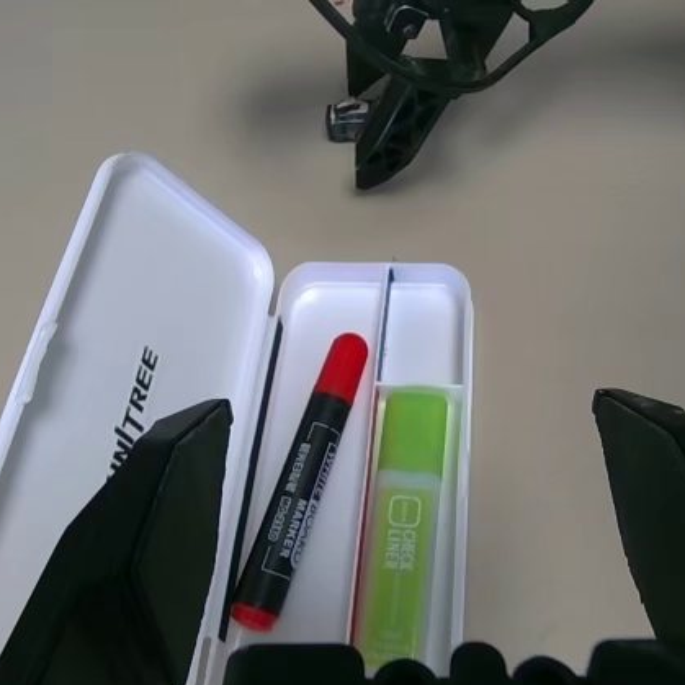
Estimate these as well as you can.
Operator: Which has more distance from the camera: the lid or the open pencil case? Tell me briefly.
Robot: The open pencil case is farther.
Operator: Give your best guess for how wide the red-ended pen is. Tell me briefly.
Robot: 1.7cm
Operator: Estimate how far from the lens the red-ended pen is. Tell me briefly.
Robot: Roughly 24.6cm from the viewpoint.
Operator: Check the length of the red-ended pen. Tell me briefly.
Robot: Roughly 12.5cm.
